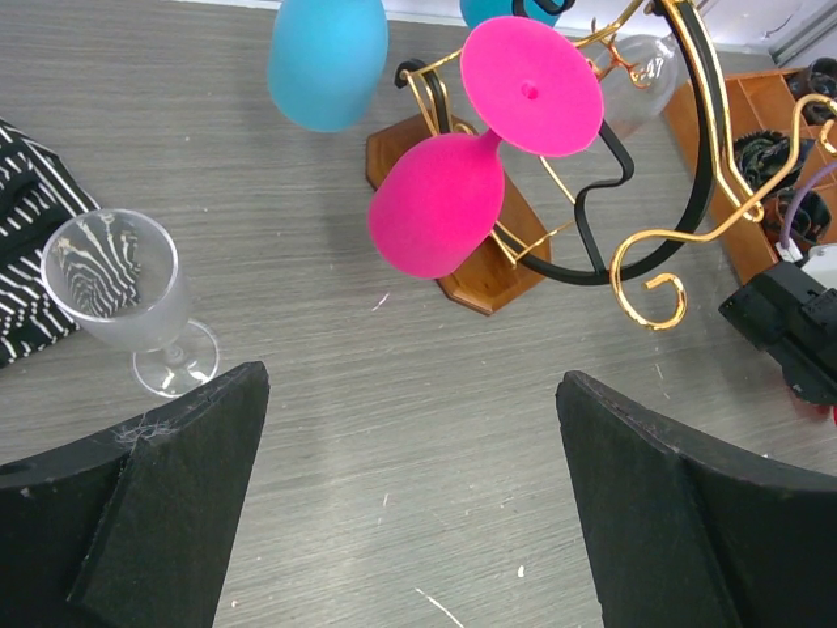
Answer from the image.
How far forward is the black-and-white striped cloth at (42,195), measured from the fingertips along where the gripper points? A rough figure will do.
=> 0.24 meters.
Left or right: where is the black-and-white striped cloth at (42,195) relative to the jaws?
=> Left.
